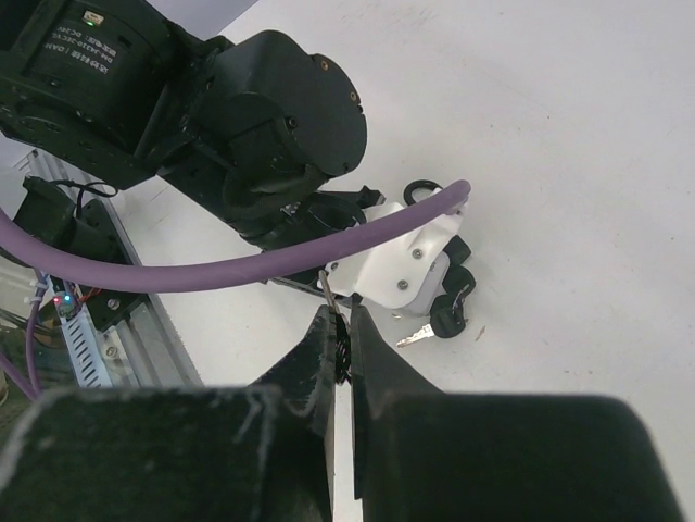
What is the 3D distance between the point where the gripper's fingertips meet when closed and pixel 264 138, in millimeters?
92

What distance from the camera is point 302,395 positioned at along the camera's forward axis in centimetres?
7.3

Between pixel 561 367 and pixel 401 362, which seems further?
pixel 561 367

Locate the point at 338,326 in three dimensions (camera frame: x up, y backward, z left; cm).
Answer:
(-1.8, -12.2, 0.3)

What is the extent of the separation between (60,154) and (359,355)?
0.19 meters

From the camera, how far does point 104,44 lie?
0.584ft

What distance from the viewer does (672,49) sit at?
16.25 inches

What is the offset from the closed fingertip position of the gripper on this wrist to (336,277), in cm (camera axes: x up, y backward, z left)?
(0.9, -10.2, 0.6)

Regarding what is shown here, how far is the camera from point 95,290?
50.2 cm

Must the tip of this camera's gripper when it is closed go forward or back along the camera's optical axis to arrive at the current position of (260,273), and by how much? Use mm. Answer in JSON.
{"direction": "back", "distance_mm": 25}

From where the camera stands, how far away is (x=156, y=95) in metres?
0.20

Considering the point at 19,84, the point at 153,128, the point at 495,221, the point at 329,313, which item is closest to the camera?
the point at 329,313

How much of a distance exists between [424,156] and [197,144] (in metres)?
0.30

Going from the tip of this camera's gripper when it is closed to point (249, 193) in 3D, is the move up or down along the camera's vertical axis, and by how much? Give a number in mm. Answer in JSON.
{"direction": "up", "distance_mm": 55}

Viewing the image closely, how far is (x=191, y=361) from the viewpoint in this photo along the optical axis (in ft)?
1.43

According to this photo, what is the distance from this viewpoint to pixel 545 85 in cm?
44.0

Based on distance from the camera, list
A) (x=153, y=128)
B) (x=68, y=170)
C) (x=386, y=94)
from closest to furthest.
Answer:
(x=153, y=128)
(x=386, y=94)
(x=68, y=170)

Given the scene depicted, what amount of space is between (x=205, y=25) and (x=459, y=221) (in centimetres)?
68.8

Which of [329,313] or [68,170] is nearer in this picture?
[329,313]

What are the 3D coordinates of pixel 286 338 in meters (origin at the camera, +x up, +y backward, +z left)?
(-0.073, -0.413, 0.062)

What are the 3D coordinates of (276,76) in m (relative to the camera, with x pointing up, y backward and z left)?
(0.077, -0.173, 0.030)

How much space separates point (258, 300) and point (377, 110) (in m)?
0.26

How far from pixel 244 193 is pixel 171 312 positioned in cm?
30.1

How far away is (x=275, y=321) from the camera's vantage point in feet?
1.39

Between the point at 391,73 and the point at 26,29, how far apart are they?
412 millimetres

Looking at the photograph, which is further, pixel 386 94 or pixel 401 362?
pixel 386 94

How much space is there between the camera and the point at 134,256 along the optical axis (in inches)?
20.57
